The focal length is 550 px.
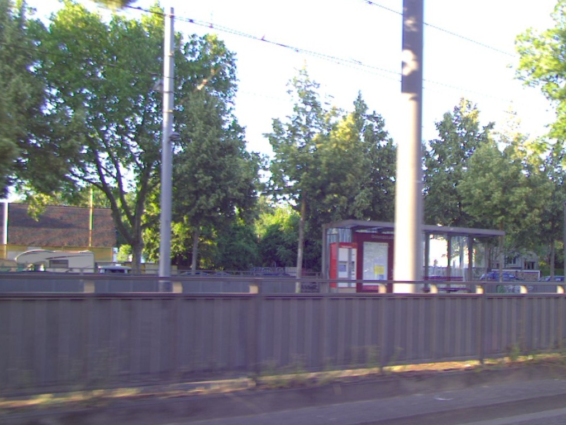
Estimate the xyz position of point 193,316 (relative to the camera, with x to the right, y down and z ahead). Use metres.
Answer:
(-0.77, 0.86, 4.72)

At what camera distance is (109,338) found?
14.5 feet

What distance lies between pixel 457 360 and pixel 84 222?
1914 inches

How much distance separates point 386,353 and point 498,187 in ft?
68.6

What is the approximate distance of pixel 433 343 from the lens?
5934mm

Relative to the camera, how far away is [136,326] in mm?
4503

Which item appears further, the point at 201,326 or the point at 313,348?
the point at 313,348

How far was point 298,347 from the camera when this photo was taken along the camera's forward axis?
5164 millimetres

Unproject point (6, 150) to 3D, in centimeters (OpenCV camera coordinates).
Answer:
(-676, -145, 1405)

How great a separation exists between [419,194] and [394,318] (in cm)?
175

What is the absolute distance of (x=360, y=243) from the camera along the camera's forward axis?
20.2 meters

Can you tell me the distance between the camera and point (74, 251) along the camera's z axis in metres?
43.5

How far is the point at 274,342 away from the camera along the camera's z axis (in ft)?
16.5

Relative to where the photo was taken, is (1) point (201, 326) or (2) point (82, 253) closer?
(1) point (201, 326)

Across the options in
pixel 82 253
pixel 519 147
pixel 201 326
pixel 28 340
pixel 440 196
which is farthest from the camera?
pixel 82 253

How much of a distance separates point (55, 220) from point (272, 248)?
20324 millimetres

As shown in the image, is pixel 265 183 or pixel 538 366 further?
pixel 265 183

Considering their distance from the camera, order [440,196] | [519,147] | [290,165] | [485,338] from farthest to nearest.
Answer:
[440,196]
[519,147]
[290,165]
[485,338]

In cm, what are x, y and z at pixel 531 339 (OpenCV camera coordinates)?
(310, 152, 663)

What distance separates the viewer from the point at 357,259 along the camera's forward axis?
20.0 meters

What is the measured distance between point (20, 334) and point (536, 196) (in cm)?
2180

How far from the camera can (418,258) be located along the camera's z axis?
6557 mm

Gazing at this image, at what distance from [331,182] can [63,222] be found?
38.3 metres
